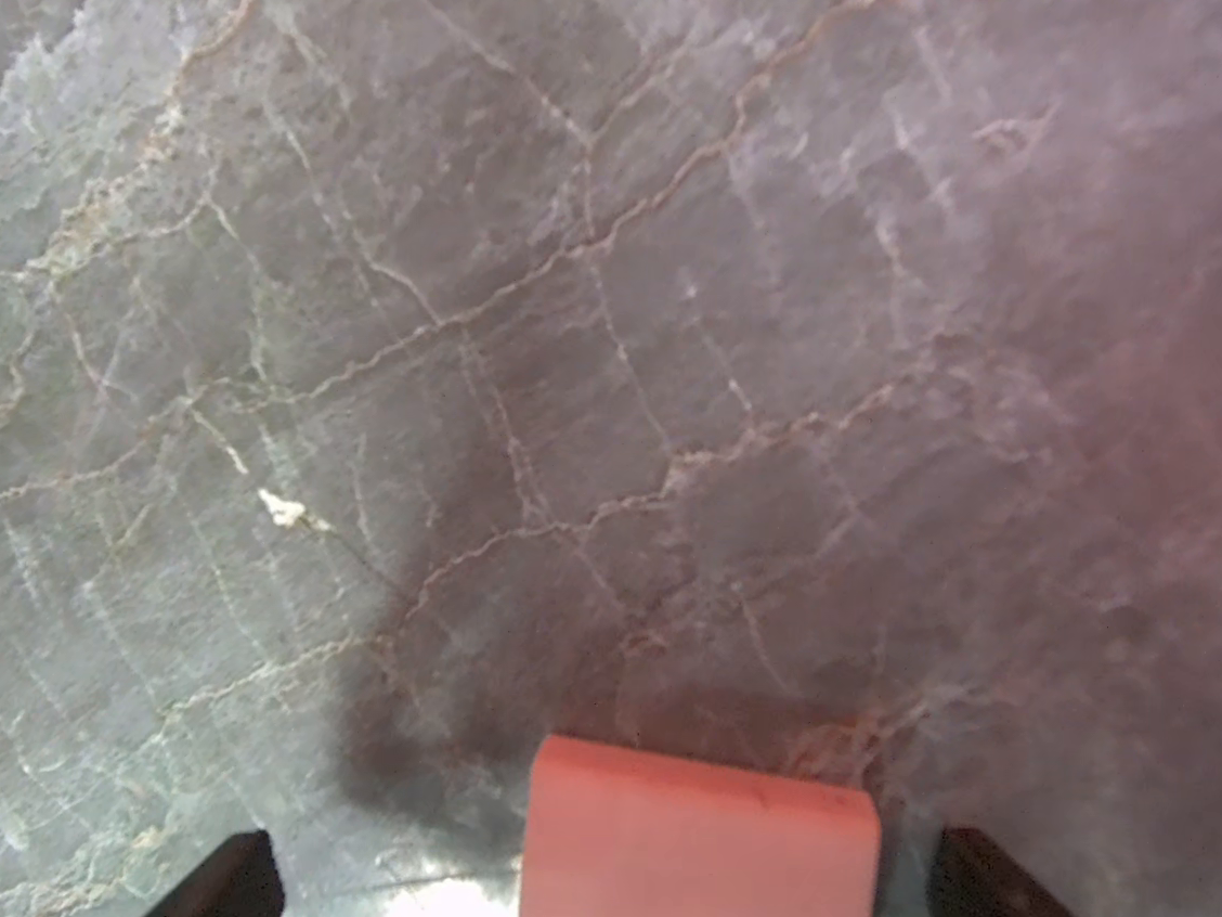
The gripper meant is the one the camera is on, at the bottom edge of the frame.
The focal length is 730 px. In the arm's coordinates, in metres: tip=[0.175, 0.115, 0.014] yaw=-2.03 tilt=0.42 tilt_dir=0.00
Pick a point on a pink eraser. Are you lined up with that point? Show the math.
Pink eraser: pixel (696, 874)
Where the gripper would land: (604, 880)
Offset right in the picture ≈ 0.012 m
Offset up in the picture ≈ 0.003 m
Picture right, in the arm's axes = (cos(yaw), sin(yaw)) = (cos(-2.03), sin(-2.03)) = (-0.443, -0.896)
Picture up, in the arm's axes = (-sin(yaw), cos(yaw)) = (0.896, -0.443)
Move = offset right × picture right + offset up × picture up = 0.012 × (-0.443, -0.896) + 0.003 × (0.896, -0.443) = (-0.003, -0.012) m
Goal = tip + move = (0.175, 0.115) + (-0.003, -0.012) = (0.172, 0.103) m
Distance to move = √((-0.003)² + (-0.012)²) = 0.012 m
Lined up (within 0.02 m)? 0.012 < 0.02, so yes
